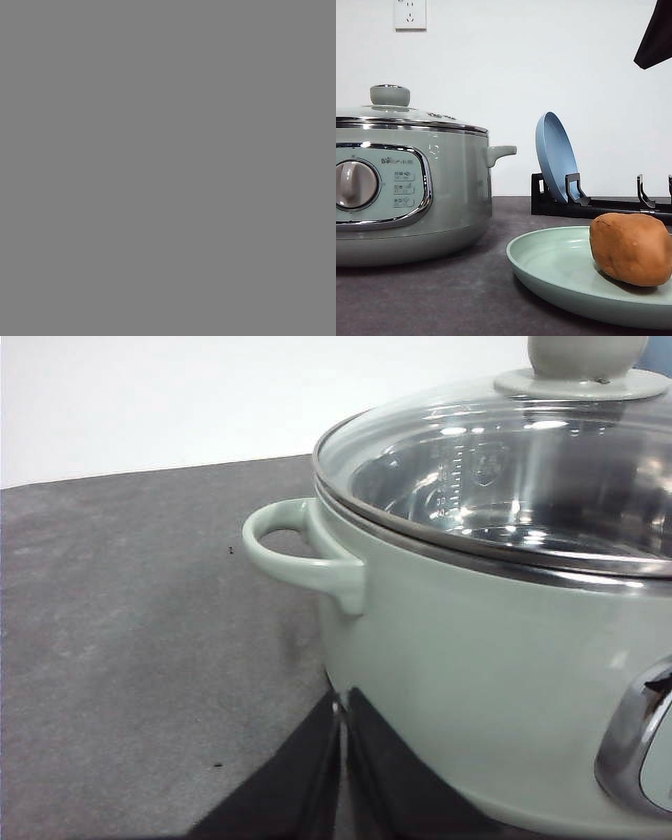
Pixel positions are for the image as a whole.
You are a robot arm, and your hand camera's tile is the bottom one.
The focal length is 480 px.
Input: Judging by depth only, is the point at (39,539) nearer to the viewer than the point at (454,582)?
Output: no
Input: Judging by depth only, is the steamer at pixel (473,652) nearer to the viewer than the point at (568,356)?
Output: yes
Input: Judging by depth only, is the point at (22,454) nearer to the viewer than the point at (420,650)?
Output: no
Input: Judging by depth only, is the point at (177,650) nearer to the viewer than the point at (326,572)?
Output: no
